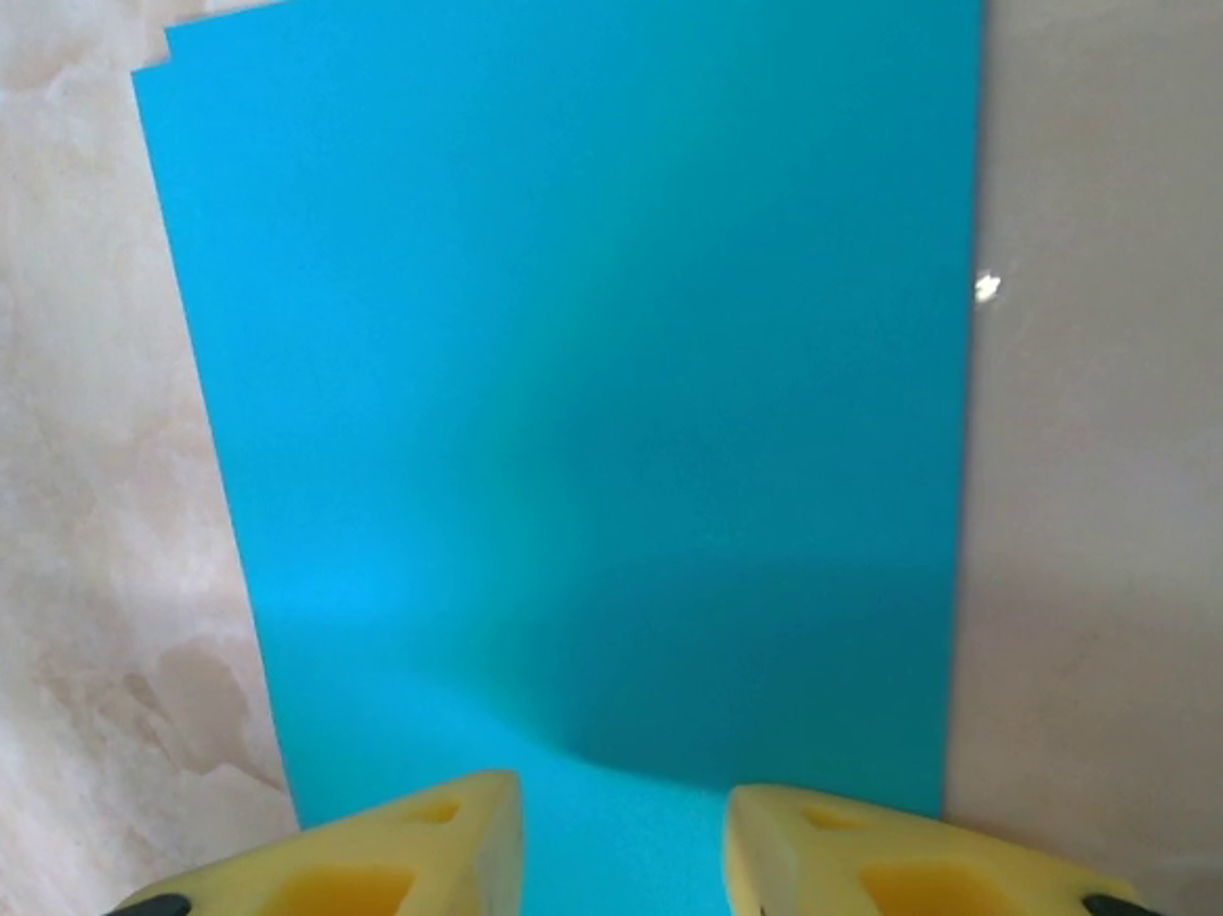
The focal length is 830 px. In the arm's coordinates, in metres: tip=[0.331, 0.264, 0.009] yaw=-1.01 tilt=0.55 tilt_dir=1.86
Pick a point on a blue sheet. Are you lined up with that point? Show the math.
Blue sheet: pixel (576, 278)
Spot straight below the gripper: (650, 797)
Offset right in the picture ≈ -0.007 m
Offset up in the picture ≈ 0.058 m
Picture right, in the arm's axes = (cos(yaw), sin(yaw)) = (cos(-1.01), sin(-1.01)) = (0.532, -0.847)
Picture up, in the arm's axes = (-sin(yaw), cos(yaw)) = (0.847, 0.532)
Move = offset right * picture right + offset up * picture up = -0.007 * (0.532, -0.847) + 0.058 * (0.847, 0.532) = (0.045, 0.037) m
Goal = tip + move = (0.331, 0.264) + (0.045, 0.037) = (0.376, 0.301) m
Length of the move = sqrt(0.045^2 + 0.037^2) = 0.058 m
Lined up (within 0.02 m)? 0.058 >= 0.02, so no
